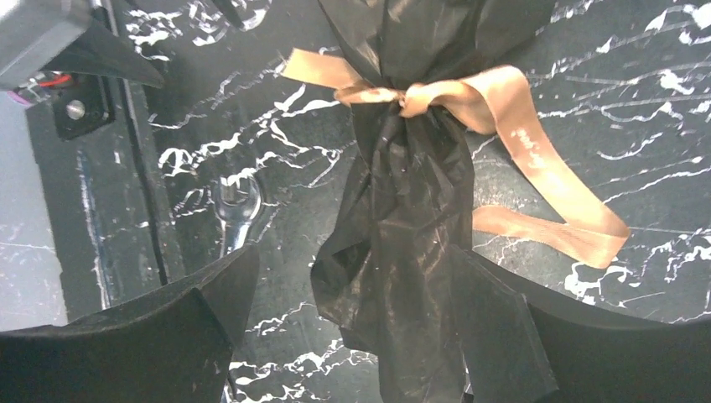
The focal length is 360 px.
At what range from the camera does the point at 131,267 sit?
359mm

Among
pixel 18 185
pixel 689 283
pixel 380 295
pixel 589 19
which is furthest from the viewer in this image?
pixel 18 185

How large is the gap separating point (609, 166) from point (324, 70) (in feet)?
0.755

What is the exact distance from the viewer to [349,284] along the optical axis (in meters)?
0.261

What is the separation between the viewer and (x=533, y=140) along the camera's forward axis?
0.258m

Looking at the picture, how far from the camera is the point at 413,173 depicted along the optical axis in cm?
21.8

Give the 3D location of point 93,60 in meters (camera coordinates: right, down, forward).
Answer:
(-0.142, -0.078, 0.194)

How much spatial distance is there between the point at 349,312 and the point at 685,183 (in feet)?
0.801

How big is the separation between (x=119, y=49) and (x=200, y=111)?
0.120m

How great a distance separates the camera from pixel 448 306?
203 millimetres

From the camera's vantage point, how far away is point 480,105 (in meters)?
0.230

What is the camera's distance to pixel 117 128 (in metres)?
0.371

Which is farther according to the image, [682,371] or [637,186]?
[637,186]

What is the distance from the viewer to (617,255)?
24.9 cm

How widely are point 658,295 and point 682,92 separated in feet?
0.450

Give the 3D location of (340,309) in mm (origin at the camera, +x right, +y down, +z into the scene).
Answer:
(-11, 76, 265)

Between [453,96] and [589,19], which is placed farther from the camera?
[589,19]

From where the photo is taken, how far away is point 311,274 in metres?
0.267

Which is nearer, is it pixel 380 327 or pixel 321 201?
pixel 380 327

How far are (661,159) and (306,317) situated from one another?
28.6cm

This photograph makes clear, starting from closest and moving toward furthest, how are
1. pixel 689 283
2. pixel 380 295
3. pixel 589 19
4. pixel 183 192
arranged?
pixel 380 295
pixel 689 283
pixel 589 19
pixel 183 192

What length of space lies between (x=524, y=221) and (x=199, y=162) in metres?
0.285

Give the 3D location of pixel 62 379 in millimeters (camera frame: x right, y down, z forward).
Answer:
(-42, 25, 51)
